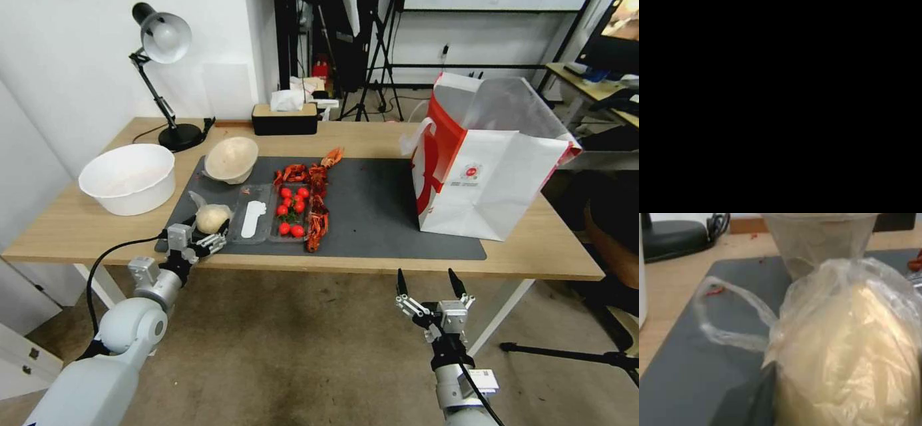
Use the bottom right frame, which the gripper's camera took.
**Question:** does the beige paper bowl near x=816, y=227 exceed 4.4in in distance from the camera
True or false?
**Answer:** True.

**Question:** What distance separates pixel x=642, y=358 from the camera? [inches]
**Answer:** ~8.3in.

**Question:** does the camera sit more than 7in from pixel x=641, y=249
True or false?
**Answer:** True.

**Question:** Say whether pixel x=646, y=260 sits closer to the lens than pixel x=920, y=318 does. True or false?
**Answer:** False.

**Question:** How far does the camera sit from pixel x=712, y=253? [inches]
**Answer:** ~18.1in.

